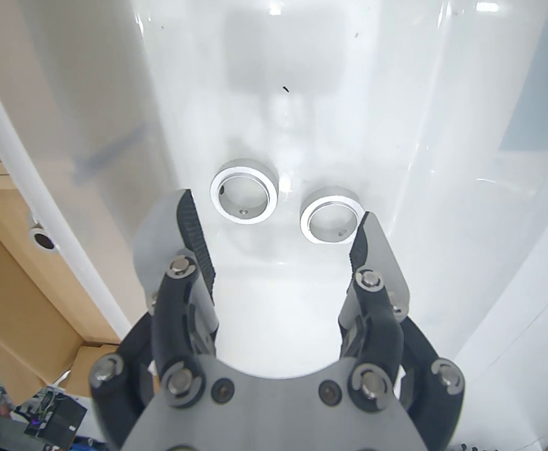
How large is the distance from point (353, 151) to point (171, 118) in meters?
0.128

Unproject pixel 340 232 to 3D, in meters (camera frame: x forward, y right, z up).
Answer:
(0.206, 0.054, -0.005)

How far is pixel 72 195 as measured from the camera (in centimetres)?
11.1

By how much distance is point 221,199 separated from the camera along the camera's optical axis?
0.643 feet

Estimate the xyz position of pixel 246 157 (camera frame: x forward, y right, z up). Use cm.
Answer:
(18.1, -2.0, 4.9)

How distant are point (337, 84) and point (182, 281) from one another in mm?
141

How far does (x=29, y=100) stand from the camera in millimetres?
87

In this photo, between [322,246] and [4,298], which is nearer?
[322,246]

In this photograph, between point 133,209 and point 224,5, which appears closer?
point 224,5

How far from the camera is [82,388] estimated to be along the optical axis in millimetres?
331

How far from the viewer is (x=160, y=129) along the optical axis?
17.2cm

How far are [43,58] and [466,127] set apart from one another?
0.748 ft

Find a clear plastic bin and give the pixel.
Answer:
[449, 91]

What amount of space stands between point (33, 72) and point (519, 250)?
358 mm

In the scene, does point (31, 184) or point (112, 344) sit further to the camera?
point (112, 344)

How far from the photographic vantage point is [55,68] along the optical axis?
97 millimetres

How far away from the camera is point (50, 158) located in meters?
0.098

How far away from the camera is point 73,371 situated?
34.3 cm
